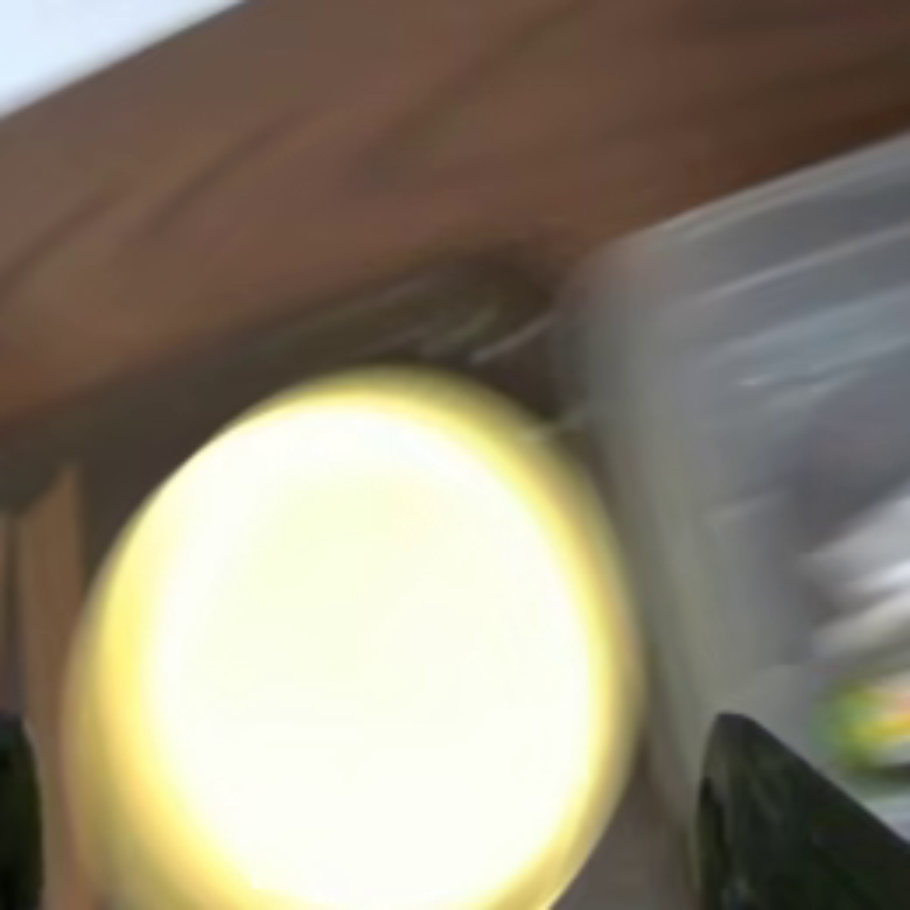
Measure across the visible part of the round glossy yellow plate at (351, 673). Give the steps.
Real size ~ 18.3 cm
Edge pixels: (151, 499), (552, 900)
Size in pixels = sqrt((552 - 151)**2 + (900 - 499)**2) = 567 px
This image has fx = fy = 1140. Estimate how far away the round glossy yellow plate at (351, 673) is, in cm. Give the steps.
Distance = focal length * real size / size in pixels = 1140 * 18.3 / 567 = 36.8 cm
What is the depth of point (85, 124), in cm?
50.7
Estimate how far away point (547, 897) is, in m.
0.310
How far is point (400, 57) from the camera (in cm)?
43.2
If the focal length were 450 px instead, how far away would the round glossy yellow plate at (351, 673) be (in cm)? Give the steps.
Distance = focal length * real size / size in pixels = 450 * 18.3 / 567 = 14.5 cm
